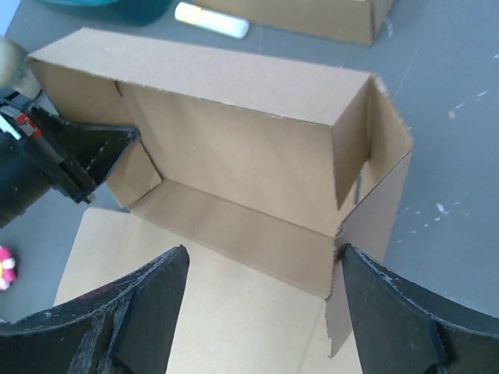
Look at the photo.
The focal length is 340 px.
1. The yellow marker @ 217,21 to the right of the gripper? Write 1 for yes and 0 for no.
0
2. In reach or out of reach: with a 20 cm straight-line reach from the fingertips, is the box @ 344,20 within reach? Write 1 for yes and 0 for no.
0
